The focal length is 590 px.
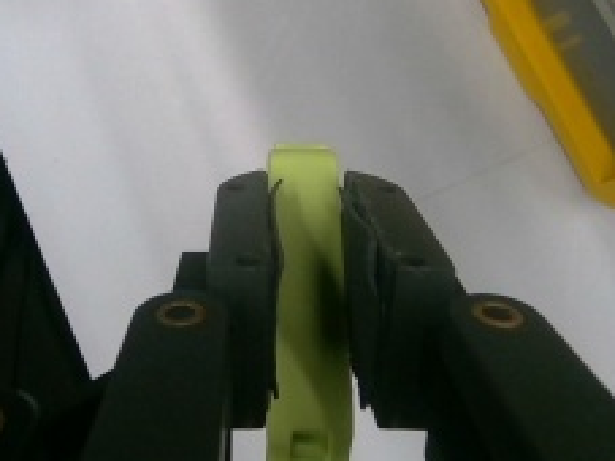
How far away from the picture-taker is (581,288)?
0.354 m

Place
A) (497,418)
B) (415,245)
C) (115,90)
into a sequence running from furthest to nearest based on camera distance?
(115,90) → (415,245) → (497,418)

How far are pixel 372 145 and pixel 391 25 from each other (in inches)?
2.96

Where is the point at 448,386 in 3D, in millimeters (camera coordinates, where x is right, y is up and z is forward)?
(18, -20, 78)

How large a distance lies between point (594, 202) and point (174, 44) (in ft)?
0.878

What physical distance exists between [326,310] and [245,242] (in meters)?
0.026

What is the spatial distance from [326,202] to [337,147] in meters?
0.243

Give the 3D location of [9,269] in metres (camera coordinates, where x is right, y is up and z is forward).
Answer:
(-0.214, -0.028, 0.406)

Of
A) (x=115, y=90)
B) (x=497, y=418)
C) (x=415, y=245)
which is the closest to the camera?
(x=497, y=418)

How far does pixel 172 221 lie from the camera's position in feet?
1.139

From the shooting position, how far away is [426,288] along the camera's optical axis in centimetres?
8.2

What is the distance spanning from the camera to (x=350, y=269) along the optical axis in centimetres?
9.7

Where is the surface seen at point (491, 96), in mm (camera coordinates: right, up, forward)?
(110, 81, 360)

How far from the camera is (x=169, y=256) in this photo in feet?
1.135

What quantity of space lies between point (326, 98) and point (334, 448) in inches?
10.95

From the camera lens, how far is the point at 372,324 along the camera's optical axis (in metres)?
0.088

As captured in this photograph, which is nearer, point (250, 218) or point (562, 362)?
point (562, 362)

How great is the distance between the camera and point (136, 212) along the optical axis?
0.347 meters

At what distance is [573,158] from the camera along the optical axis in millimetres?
345

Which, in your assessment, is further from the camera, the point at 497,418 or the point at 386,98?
the point at 386,98

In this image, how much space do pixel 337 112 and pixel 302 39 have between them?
50mm

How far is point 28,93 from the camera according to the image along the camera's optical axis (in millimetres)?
347

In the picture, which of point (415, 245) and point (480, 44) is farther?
point (480, 44)
